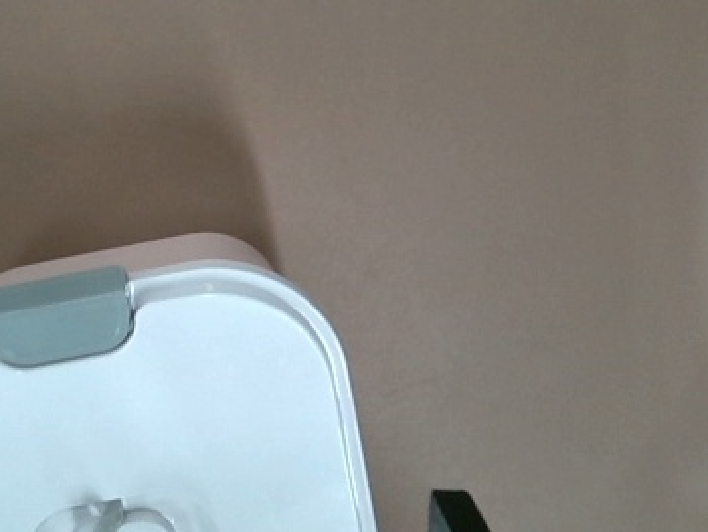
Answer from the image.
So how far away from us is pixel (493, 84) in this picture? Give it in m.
0.465 m.
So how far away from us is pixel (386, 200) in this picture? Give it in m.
0.477 m.
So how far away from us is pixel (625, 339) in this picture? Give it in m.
0.539 m.
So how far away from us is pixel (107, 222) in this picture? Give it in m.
0.450 m.
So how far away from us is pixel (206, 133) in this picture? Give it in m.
0.443 m.
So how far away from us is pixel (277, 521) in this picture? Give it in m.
0.367 m.
